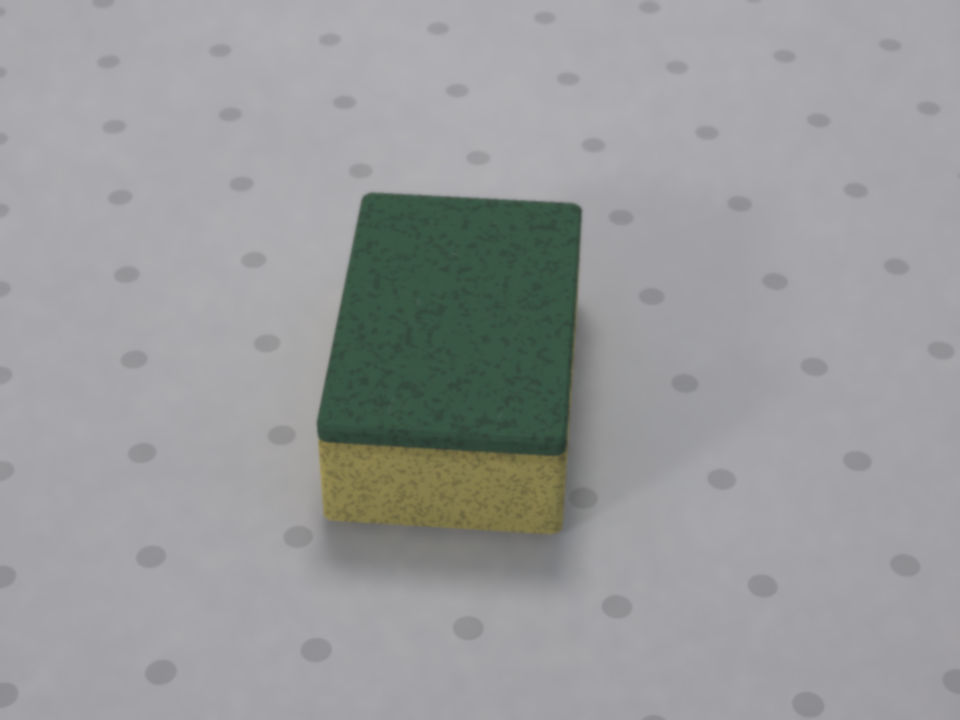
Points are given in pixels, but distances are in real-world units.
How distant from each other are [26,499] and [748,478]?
18.3 cm

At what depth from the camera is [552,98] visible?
0.625m

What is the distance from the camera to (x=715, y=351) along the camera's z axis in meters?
0.538

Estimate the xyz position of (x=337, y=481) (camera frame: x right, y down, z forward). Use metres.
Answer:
(-0.035, 0.030, 0.479)

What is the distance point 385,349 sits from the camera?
19.16 inches

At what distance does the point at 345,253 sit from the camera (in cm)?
56.8

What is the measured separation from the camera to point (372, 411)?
471 millimetres

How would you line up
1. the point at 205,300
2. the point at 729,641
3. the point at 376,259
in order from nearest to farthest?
the point at 729,641
the point at 376,259
the point at 205,300

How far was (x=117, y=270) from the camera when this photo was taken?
0.562m

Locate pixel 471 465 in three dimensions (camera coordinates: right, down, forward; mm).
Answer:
(-2, 25, 471)

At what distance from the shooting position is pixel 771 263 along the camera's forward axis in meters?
0.565

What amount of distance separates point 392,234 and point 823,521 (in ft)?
0.442

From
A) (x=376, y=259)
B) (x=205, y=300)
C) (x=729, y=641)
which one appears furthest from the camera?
(x=205, y=300)

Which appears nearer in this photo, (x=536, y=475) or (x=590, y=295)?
(x=536, y=475)

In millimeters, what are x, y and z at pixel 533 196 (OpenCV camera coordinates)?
(16, -49, 588)

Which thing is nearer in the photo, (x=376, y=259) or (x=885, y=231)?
(x=376, y=259)

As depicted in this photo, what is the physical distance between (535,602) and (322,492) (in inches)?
2.33

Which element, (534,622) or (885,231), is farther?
(885,231)

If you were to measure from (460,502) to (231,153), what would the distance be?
0.567 feet

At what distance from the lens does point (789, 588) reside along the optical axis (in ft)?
1.560

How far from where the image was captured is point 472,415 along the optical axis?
47.0 cm

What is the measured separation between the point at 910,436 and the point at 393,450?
14.0cm

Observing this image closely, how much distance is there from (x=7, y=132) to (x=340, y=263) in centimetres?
12.4
